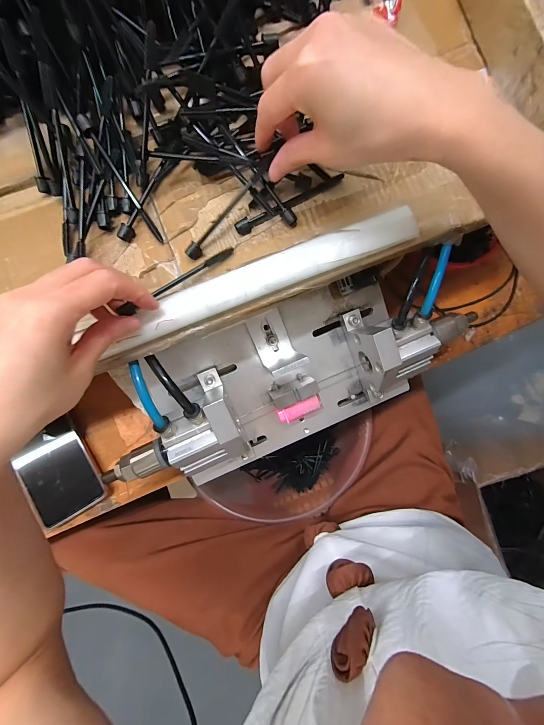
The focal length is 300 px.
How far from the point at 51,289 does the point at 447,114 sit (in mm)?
228

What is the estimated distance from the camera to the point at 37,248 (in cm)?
24.3

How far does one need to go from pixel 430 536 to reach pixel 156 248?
0.462 meters

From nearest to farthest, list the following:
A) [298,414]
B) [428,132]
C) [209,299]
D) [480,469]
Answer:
[428,132] < [209,299] < [298,414] < [480,469]

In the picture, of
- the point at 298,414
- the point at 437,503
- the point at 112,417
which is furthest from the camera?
the point at 437,503

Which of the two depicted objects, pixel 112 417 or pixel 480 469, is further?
pixel 480 469

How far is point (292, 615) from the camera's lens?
0.348 m

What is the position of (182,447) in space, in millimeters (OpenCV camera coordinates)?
(-80, 76, 270)

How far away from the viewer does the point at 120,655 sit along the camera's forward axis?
0.947 metres

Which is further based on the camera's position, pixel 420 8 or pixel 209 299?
pixel 420 8

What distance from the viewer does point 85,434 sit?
364mm

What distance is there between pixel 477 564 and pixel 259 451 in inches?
12.36

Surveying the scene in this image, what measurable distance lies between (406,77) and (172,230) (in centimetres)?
18.2

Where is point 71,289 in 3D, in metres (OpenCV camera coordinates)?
(-0.111, -0.041, 0.165)

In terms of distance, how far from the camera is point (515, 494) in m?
0.779

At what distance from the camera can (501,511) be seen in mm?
793

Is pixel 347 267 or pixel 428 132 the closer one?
pixel 428 132

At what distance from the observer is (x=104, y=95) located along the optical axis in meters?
0.227

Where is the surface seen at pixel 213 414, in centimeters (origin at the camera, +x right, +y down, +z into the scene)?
(-5.1, 4.5, 26.0)

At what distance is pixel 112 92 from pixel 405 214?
9.70 inches

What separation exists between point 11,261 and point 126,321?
0.414 feet

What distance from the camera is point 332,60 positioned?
149 mm

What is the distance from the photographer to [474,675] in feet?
0.611
